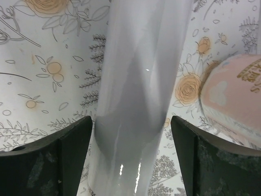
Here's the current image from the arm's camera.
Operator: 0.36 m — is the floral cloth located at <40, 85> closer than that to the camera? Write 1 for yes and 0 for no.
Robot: 1
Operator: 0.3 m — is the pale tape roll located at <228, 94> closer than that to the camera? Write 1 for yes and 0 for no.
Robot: 1
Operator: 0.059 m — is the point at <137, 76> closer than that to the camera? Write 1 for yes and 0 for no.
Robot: 0
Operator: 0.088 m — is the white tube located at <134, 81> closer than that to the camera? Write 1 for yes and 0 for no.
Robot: 0
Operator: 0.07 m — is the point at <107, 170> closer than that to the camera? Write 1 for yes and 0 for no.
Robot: 0
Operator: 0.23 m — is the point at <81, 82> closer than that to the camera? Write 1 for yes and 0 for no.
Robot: 1
